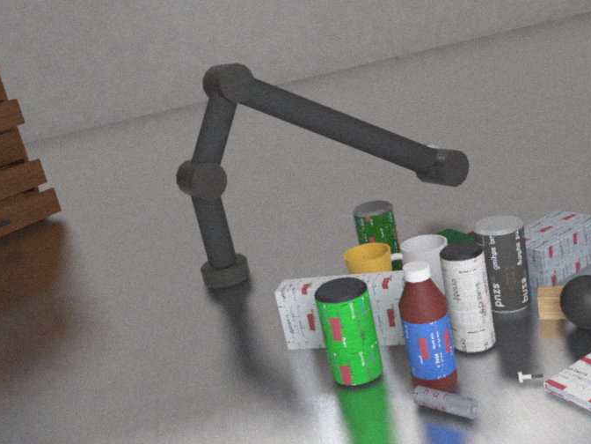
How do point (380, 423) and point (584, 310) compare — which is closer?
point (380, 423)

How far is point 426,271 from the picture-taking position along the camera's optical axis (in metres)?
0.766

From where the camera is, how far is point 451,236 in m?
1.145

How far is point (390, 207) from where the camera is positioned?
108.6 centimetres

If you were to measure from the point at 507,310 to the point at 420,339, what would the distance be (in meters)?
0.207

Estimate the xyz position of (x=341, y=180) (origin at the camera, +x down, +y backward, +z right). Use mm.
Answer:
(-109, -1759, 120)

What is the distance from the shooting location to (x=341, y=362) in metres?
0.827

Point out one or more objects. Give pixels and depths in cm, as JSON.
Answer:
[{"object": "can", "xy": [467, 297], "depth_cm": 82.3}, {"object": "box", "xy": [562, 246], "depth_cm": 97.2}]

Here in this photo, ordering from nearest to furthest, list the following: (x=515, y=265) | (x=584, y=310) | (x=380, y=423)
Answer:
(x=380, y=423)
(x=584, y=310)
(x=515, y=265)

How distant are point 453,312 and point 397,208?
2.045 ft

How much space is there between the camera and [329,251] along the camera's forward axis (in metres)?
1.293

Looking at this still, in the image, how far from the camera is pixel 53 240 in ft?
5.918

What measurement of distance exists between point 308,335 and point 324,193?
769 millimetres

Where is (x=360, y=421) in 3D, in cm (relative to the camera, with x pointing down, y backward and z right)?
(22.6, -76.9, 7.3)

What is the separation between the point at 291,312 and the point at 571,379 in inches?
14.43

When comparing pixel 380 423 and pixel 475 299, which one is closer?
pixel 380 423

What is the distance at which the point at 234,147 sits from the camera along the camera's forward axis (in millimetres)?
2504

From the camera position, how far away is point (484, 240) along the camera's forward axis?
904 mm
